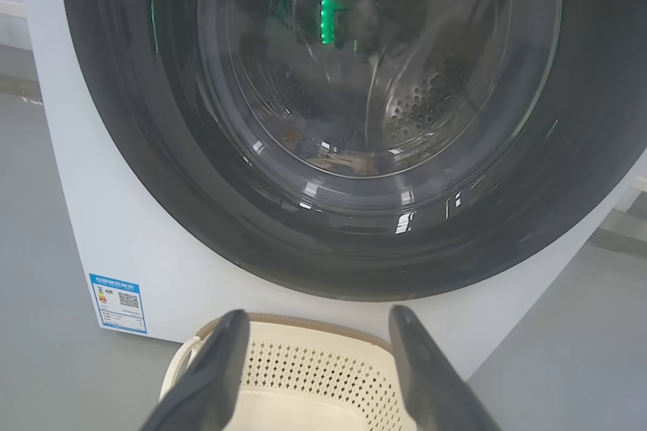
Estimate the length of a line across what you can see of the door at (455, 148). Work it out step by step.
Real span ≈ 45.7 cm
Endpoints: (118, 148), (643, 148)
Apparent span = 643 − 118 = 525 px
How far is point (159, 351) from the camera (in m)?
0.563
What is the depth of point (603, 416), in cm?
67.9
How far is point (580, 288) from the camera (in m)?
1.036
